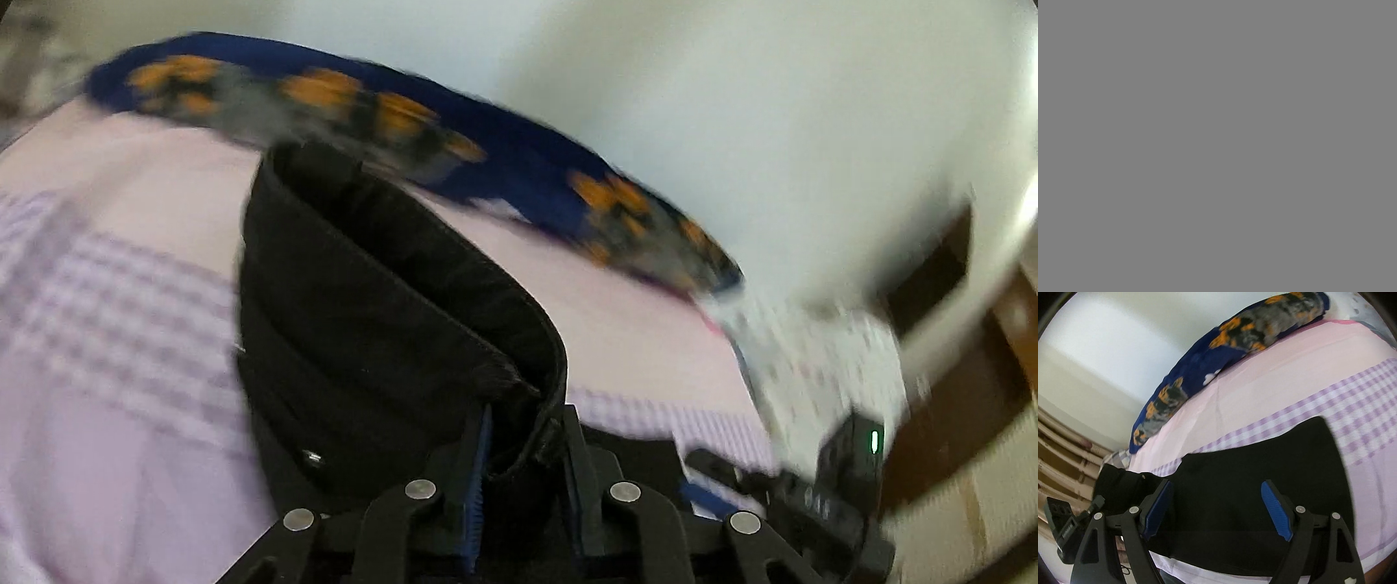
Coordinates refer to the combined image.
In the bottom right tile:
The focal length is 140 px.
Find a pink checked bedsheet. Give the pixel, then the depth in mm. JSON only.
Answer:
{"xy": [1284, 386], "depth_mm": 230}

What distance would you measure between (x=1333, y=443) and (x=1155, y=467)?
0.487 meters

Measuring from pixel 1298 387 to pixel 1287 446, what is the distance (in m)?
0.123

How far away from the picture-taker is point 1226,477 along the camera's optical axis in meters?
0.224

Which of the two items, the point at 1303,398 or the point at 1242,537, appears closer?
the point at 1242,537

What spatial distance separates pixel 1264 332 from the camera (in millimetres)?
273

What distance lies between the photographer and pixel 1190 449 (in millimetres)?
344

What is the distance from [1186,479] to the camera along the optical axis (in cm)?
27.7

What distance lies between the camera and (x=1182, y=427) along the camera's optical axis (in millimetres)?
423

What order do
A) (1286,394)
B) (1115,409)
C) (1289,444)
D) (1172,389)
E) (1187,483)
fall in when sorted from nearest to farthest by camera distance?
(1289,444) < (1286,394) < (1187,483) < (1172,389) < (1115,409)

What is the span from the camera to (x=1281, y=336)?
0.919ft

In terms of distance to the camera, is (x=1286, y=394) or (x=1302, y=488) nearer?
(x=1302, y=488)

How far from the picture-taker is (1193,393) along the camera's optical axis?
453 mm

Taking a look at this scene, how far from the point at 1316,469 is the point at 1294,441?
51mm

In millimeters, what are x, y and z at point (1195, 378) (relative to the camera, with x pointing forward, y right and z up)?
(397, -67, 205)

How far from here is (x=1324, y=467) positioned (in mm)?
133

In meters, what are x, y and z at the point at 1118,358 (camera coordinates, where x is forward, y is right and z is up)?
(0.401, -0.427, 0.373)

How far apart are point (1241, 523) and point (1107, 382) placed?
2.571ft
